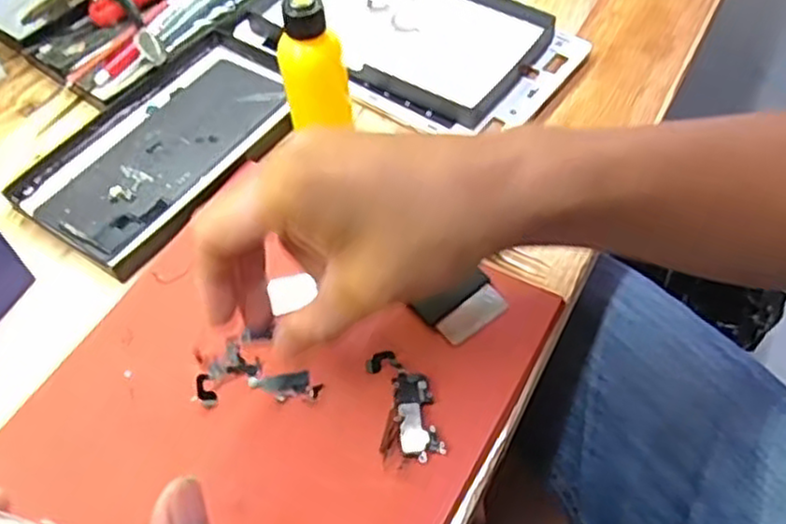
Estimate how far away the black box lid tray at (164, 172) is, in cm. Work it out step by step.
Edges: (60, 239), (264, 55)
Actual size ~ 16.5 cm
Apparent size = sqrt((264 - 60)**2 + (239 - 55)**2) = 275 px
Focal length ~ 740 px
Distance = focal length * actual size / apparent size = 740 * 16.5 / 275 = 44.4 cm
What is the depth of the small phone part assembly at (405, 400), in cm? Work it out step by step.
Edges: (391, 351), (408, 458)
Actual size ~ 4.8 cm
Apparent size = sqrt((408 - 391)**2 + (458 - 351)**2) = 108 px
Distance = focal length * actual size / apparent size = 740 * 4.8 / 108 = 32.9 cm
